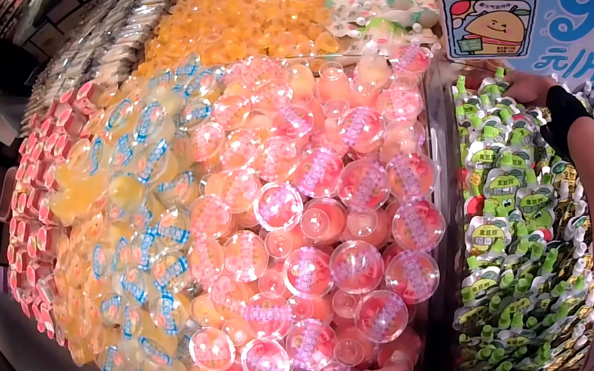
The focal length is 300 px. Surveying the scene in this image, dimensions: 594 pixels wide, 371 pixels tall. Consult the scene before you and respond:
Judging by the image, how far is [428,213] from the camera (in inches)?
14.66

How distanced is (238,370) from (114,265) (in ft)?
0.99

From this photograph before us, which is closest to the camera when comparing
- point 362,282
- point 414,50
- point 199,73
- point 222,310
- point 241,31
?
point 362,282

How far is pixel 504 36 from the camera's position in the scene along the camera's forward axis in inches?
14.58

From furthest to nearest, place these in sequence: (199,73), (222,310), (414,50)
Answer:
1. (199,73)
2. (414,50)
3. (222,310)

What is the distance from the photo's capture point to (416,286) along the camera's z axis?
35.4cm

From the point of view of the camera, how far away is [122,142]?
18.03 inches

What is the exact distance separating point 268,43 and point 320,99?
0.735 ft

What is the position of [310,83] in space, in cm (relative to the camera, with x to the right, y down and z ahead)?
(2.3, -18.7, 51.8)

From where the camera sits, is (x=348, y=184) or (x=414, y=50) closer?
(x=348, y=184)

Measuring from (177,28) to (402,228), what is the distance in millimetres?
830

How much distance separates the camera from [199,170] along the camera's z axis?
55.4cm

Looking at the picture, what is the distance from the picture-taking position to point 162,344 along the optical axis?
0.41 meters

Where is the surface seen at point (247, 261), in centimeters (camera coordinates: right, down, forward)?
(-7.5, 11.2, 42.6)

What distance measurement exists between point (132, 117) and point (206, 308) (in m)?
0.36

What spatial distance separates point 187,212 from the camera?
0.46 meters

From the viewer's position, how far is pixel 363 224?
404mm

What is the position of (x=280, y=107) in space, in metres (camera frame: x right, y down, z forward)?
(-0.029, -0.132, 0.489)

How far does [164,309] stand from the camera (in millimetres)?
418

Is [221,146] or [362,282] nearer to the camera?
[362,282]

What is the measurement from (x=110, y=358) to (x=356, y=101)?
70.6 centimetres

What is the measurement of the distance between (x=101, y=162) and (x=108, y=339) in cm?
37.4

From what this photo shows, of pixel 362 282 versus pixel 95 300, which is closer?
pixel 362 282
